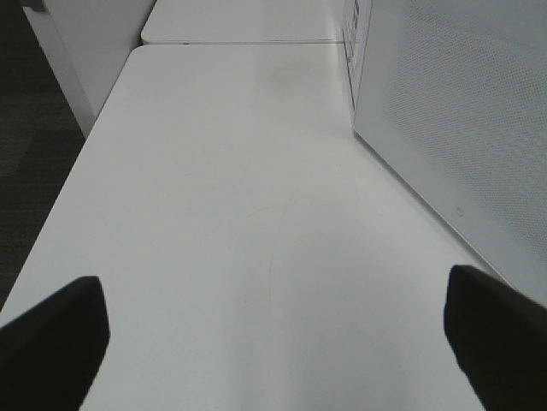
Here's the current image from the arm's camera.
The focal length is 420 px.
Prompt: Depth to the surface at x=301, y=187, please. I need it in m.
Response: Maybe 0.485 meters.

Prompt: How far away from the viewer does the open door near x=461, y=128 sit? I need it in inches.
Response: I'd say 14.6 inches.

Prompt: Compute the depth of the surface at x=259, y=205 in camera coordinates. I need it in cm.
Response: 46.9 centimeters or so.

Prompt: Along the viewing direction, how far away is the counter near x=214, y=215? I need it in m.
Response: Maybe 0.460 meters.

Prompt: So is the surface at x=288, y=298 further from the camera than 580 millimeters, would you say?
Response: No

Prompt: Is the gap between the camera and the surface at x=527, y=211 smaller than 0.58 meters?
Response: Yes

